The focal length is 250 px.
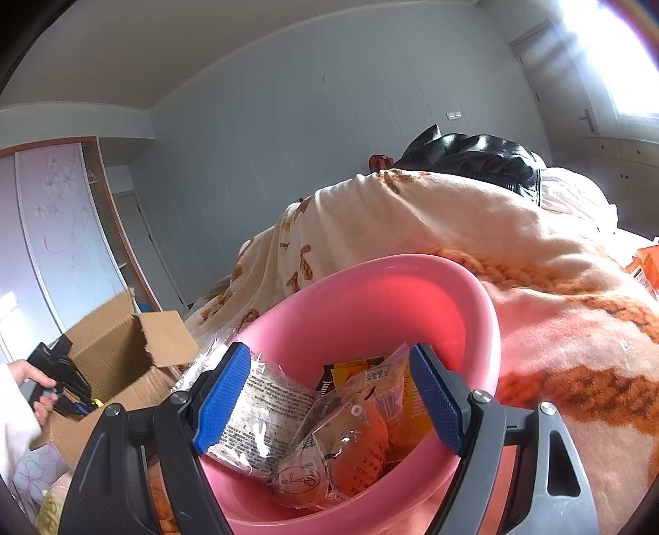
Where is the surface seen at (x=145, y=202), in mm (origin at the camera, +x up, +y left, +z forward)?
(1019, 2374, 2573)

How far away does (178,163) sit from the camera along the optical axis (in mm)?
2370

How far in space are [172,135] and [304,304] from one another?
3.17 metres

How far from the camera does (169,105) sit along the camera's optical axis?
6.796 ft

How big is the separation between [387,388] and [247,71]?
3.04m

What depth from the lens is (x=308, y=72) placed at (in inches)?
75.40

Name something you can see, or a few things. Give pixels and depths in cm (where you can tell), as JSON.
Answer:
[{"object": "orange carton", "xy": [645, 264]}, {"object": "clear grain-bar packet", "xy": [264, 412]}, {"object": "pink basin", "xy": [486, 313]}, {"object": "box", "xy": [120, 350], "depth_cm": 30.6}, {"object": "yellow-black packet", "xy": [350, 371]}, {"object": "orange packet", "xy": [363, 445], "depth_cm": 13.3}]

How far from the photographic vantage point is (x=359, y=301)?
0.28 meters

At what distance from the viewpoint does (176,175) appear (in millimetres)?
2433

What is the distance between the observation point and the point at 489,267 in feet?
0.82

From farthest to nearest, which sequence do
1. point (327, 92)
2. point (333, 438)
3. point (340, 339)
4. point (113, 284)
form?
point (327, 92) > point (113, 284) > point (340, 339) > point (333, 438)

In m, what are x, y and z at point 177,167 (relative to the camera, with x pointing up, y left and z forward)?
(1.326, 1.761, 2.392)

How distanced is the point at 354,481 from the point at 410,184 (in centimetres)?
37.1

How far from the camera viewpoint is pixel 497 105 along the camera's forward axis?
5.911ft

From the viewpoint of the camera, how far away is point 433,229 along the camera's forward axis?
1.001 ft

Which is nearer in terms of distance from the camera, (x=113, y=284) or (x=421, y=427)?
(x=421, y=427)

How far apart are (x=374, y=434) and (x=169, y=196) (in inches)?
129.08

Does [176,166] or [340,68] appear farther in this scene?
[176,166]
